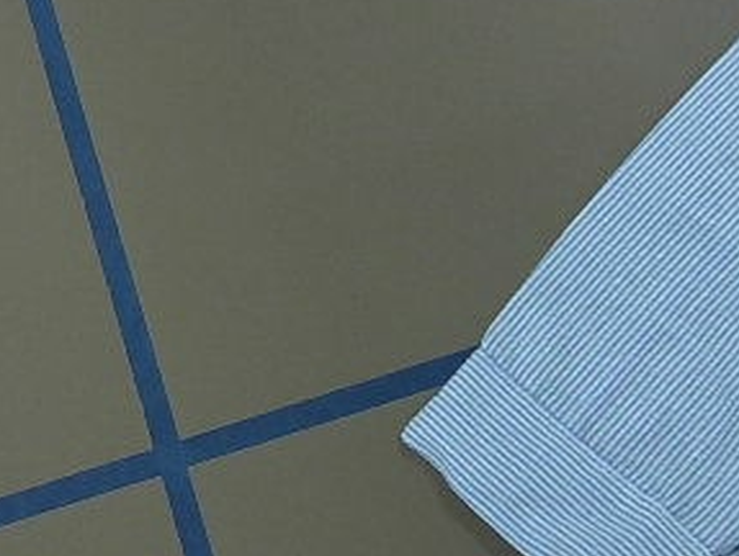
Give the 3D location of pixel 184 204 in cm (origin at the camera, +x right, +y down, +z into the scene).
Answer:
(-7.0, -2.8, 45.0)

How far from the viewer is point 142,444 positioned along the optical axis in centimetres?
43.4

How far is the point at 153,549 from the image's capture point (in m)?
0.428

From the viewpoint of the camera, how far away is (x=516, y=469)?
434 millimetres

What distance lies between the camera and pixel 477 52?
46.2 centimetres

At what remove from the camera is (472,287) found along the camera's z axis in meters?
0.447

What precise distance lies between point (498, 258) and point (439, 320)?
0.032 metres

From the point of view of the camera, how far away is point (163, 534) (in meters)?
0.429

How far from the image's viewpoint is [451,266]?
448 millimetres

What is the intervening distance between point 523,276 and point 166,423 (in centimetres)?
14.2

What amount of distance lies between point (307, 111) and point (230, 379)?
10.6cm

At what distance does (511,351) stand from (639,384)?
1.84 inches

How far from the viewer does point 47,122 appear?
454mm

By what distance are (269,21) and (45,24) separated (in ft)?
0.290

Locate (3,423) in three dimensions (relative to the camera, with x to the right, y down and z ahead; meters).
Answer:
(-0.135, 0.054, 0.434)

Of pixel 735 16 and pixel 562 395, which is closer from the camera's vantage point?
pixel 562 395

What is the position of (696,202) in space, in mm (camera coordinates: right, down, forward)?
(120, -28, 453)

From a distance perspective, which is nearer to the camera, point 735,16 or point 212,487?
point 212,487

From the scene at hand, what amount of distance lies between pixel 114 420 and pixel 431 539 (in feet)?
0.399

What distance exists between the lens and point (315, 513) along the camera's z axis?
431 mm
